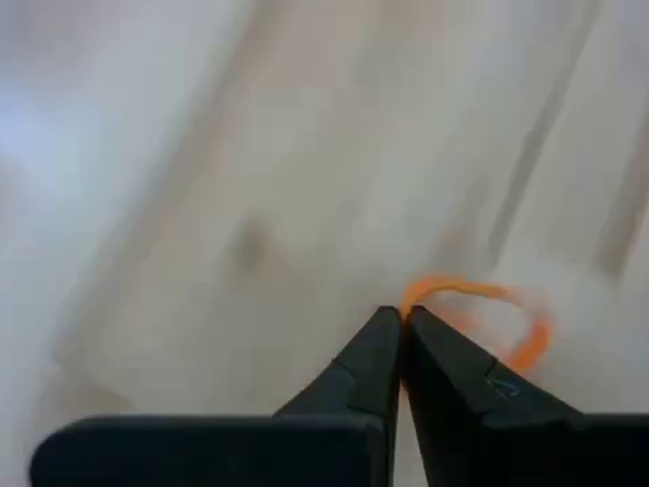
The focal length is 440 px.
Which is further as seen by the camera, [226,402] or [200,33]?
[200,33]

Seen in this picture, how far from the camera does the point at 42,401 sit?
0.524ft

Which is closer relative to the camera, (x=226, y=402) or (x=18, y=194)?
(x=226, y=402)

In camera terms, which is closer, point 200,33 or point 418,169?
point 418,169

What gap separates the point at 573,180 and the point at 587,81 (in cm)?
4.2

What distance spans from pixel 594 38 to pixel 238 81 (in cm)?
14.4

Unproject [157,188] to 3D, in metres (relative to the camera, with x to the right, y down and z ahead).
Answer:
(-0.063, -0.021, 0.173)

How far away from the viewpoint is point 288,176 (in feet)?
0.550

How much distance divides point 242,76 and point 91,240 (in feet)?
0.282

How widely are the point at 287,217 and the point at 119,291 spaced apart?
6.7cm

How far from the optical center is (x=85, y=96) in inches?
7.29

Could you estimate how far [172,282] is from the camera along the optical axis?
164mm

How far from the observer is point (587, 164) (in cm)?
15.5

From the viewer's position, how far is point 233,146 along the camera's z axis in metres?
0.173

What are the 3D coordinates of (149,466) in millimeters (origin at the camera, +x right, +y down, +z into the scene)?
(-14, 18, 37)

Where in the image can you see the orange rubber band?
[480,318]

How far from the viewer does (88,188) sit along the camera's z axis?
0.176 m

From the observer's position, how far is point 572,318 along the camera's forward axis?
144 millimetres
